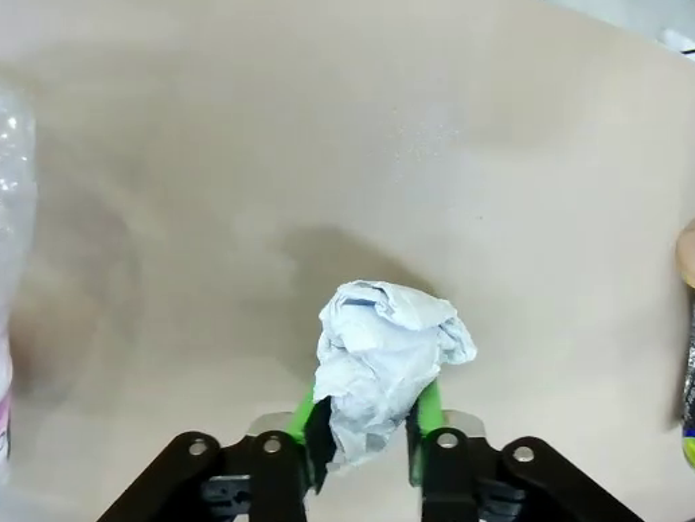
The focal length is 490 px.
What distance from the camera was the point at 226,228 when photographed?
0.130 meters

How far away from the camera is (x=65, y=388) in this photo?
14.4 cm

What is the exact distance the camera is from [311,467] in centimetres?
10.6

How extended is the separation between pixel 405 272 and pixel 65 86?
11.0cm

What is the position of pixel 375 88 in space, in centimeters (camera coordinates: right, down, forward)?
(0.7, -4.5, 12.1)

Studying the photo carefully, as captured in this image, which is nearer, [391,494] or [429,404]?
[429,404]

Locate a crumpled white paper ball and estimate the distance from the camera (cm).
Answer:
(381, 365), 12.6 cm

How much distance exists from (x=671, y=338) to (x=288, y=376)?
15.9 cm

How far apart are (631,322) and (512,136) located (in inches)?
3.68

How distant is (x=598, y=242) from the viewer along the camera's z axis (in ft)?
0.491

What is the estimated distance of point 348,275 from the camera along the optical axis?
0.141 m

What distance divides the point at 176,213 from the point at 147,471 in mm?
68

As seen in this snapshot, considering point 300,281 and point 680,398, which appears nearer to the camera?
point 300,281

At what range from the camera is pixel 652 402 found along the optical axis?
0.191 m

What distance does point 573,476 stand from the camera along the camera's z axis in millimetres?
90

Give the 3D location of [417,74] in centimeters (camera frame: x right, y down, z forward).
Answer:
(1.8, -4.9, 12.1)

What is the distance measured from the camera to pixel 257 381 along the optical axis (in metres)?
0.152

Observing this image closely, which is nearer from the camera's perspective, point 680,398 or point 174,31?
point 174,31
